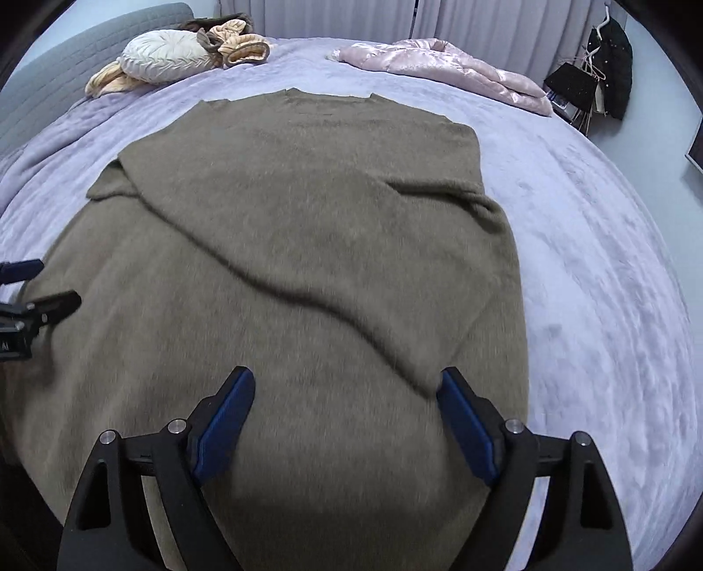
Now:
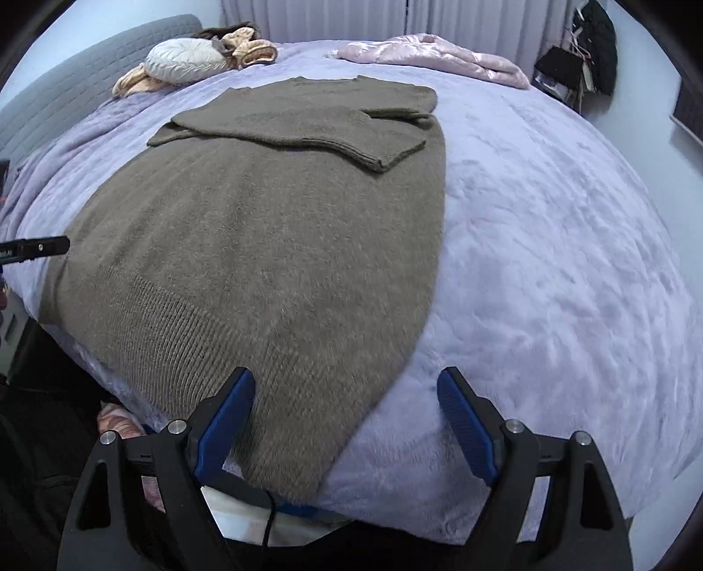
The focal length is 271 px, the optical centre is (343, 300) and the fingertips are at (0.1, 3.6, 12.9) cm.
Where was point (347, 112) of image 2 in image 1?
[368, 188]
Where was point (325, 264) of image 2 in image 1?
out of view
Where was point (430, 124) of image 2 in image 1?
[498, 225]
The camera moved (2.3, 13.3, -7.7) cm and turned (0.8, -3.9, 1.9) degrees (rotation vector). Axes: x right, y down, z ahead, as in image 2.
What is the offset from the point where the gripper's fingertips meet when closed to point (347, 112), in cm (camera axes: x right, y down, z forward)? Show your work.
In image 1: (368, 188)
Lens distortion: too large to triangulate
Estimated depth ≈ 24.4 cm
Right of the camera ≈ 0.4 cm
Down from the camera ≈ -20.5 cm
From the fingertips = (right, down, depth) - fingertips = (0.4, -20.5, 24.4) - (0.1, 3.6, 12.9) = (0.3, -24.1, 11.5) cm
Would the fingertips close on that exact spot? no
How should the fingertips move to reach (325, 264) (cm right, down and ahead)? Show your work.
In image 1: out of view, so can't triangulate
Estimated depth ≈ 14.0 cm
Right of the camera = (x - centre x) * depth / focal length = (325 - 343) * 14.0 / 271 = -0.9 cm
Down from the camera = (y - centre y) * depth / focal length = (264 - 300) * 14.0 / 271 = -1.9 cm
From the fingertips = (right, down, depth) - fingertips = (-0.9, -1.9, 14.0) - (0.1, 3.6, 12.9) = (-1.0, -5.5, 1.1) cm
Would the fingertips close on that exact spot? no
